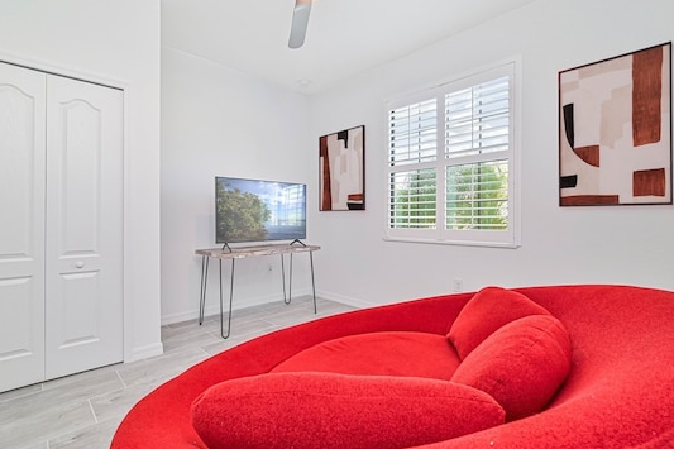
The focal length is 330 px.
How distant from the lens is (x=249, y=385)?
0.57 meters

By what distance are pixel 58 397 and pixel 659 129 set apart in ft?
13.3

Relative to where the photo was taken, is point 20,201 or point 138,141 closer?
point 20,201

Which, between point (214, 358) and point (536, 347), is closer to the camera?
point (536, 347)

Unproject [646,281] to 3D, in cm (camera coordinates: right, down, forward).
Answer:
(201, 37, 236)

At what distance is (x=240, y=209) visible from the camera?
131 inches

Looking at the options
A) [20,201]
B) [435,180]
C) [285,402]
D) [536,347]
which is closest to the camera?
[285,402]

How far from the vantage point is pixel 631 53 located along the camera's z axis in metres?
2.37

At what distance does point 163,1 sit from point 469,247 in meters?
3.29

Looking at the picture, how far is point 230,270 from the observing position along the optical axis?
12.3ft

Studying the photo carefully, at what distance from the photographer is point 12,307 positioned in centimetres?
189

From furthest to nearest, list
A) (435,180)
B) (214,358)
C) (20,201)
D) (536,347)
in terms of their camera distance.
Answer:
(435,180) > (20,201) > (214,358) > (536,347)

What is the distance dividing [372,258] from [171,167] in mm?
2381

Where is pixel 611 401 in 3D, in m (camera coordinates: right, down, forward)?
(0.35, 0.23, 0.46)

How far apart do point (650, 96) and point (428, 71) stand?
1718mm

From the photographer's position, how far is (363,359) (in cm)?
122

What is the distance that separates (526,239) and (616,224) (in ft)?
1.82

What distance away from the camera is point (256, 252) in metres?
3.19

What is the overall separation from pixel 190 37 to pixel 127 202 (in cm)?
177

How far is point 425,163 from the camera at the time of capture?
3439 mm

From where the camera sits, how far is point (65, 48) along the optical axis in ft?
6.81

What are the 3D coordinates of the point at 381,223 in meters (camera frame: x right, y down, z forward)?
(0.48, -0.01, 3.81)

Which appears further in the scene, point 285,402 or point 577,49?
point 577,49
